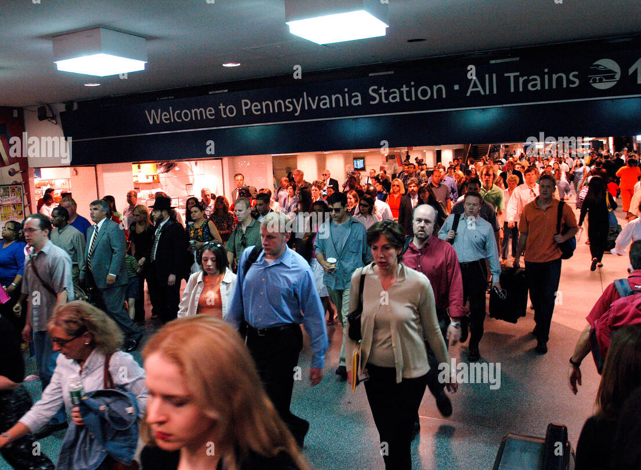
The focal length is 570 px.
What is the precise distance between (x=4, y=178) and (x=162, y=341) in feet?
34.9

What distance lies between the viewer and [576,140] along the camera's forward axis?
583 centimetres

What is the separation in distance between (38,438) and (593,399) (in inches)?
173

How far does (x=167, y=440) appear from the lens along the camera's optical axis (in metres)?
1.33

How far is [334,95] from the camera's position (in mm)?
6438

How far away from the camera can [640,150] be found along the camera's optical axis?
32.2 m

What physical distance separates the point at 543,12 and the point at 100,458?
4.73 meters

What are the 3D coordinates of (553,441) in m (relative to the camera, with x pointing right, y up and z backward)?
(1.16, -1.03, -2.87)

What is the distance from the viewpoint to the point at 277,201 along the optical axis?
12.5 m

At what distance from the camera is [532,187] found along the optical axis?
9.73m

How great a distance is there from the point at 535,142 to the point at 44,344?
483 cm

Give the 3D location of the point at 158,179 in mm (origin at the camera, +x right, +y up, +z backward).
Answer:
(-3488, 1195, -12151)

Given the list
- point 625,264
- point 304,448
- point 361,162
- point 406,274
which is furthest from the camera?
point 361,162

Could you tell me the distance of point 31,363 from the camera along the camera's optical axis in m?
6.21

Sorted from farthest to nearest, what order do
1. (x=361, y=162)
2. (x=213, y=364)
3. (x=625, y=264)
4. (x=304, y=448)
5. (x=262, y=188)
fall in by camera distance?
(x=361, y=162)
(x=262, y=188)
(x=625, y=264)
(x=304, y=448)
(x=213, y=364)

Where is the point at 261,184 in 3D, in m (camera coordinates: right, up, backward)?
(-1.26, 1.10, -12.28)

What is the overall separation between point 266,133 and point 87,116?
125 inches

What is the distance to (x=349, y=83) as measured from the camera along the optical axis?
250 inches

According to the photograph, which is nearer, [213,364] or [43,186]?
[213,364]

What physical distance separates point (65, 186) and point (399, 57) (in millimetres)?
8009

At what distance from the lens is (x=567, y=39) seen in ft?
20.6

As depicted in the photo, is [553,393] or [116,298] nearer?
[553,393]

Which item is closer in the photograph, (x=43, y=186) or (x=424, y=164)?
(x=43, y=186)
